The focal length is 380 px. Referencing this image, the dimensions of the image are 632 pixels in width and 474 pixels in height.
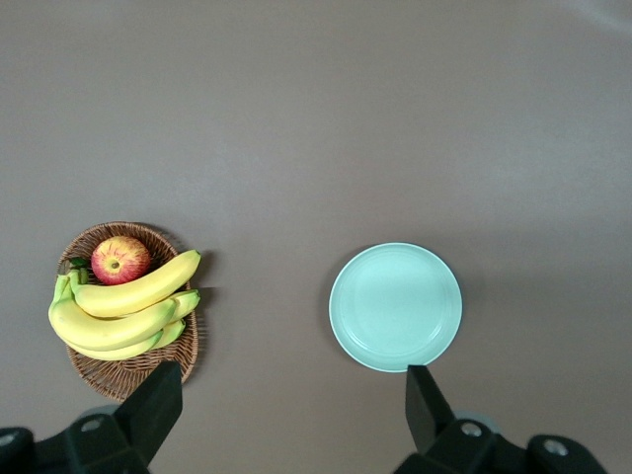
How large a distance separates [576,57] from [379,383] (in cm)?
57.7

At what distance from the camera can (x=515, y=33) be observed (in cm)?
56.2

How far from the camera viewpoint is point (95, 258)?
1.730 ft

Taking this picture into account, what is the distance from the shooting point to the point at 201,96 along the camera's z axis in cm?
57.5

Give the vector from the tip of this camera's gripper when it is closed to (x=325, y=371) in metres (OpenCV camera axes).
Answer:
(0.020, 0.145, 0.444)

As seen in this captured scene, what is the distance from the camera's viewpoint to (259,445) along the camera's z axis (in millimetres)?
620

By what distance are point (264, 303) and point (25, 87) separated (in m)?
0.489

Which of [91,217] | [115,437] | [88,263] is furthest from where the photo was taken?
[91,217]

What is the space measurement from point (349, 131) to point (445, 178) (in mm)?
163

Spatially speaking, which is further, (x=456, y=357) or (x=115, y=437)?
(x=456, y=357)

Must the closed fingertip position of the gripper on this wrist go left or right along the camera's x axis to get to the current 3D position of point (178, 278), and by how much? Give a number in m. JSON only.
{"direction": "left", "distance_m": 0.185}

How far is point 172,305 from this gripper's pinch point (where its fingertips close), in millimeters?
409

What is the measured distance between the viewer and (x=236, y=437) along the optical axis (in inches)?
24.41

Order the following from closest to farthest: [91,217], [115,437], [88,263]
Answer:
[115,437]
[88,263]
[91,217]

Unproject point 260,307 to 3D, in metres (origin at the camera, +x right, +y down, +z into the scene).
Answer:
(-0.092, 0.104, 0.601)

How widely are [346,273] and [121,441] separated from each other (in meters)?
0.494

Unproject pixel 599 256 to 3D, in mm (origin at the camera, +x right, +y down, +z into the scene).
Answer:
(435, 23, 587)

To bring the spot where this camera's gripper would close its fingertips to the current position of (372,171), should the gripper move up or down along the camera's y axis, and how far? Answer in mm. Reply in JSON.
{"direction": "up", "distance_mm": 168}

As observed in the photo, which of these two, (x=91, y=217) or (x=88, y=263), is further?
(x=91, y=217)

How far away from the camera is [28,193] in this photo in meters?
0.590

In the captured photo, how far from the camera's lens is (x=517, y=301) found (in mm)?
594

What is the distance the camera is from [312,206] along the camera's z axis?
58.7cm

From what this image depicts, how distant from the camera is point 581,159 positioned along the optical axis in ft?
1.888

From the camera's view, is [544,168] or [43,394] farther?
[43,394]

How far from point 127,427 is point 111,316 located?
0.465 metres

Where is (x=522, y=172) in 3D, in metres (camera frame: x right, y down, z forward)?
(0.310, -0.105, 0.578)

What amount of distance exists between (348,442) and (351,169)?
438 mm
